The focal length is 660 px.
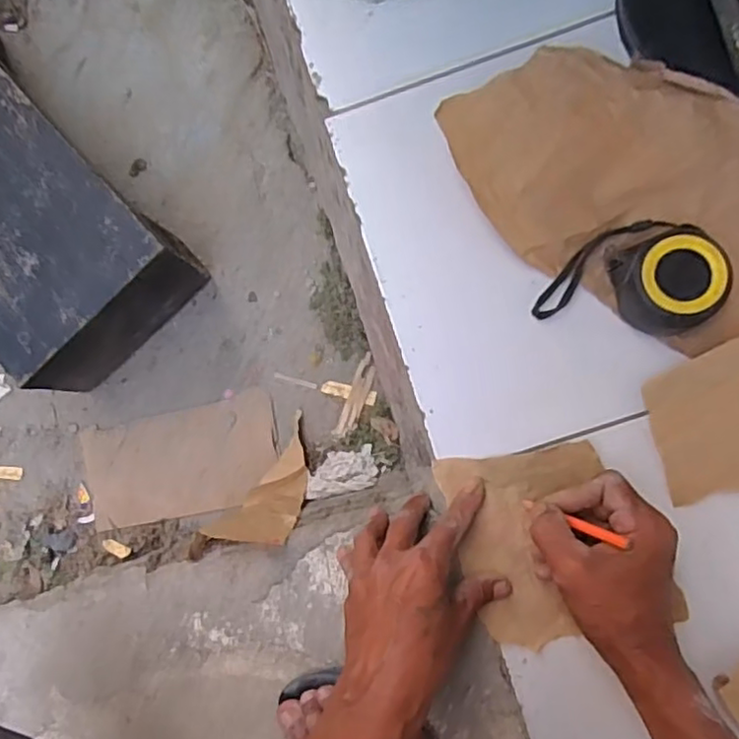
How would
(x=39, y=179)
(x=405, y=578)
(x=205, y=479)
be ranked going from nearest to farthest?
1. (x=405, y=578)
2. (x=39, y=179)
3. (x=205, y=479)

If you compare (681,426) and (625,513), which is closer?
(625,513)

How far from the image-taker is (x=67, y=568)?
0.71 metres

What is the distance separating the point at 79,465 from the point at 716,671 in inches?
25.75

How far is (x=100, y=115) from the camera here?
752 millimetres

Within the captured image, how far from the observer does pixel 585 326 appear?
21.01 inches

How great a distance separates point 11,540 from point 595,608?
64.9 cm

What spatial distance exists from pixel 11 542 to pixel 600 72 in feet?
2.45

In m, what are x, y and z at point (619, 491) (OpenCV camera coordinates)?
(0.170, 0.086, 0.461)

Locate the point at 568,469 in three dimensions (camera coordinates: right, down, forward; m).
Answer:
(0.149, 0.079, 0.510)

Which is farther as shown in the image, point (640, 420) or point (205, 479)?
point (205, 479)

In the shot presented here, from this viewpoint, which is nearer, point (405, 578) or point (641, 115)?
point (405, 578)

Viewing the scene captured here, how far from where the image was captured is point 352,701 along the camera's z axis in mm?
397

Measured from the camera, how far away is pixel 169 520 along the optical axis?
708mm

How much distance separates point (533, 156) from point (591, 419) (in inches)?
7.85

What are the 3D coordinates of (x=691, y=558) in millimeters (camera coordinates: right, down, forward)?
(243, 147, 510)

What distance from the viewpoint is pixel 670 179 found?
530mm

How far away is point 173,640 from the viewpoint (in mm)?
590

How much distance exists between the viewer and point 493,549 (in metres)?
0.51

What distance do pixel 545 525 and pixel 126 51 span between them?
2.208 ft

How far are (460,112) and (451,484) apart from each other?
27.0 centimetres

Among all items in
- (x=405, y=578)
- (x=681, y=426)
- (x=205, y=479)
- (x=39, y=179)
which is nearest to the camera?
(x=405, y=578)

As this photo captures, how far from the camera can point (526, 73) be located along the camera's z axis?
1.692 ft
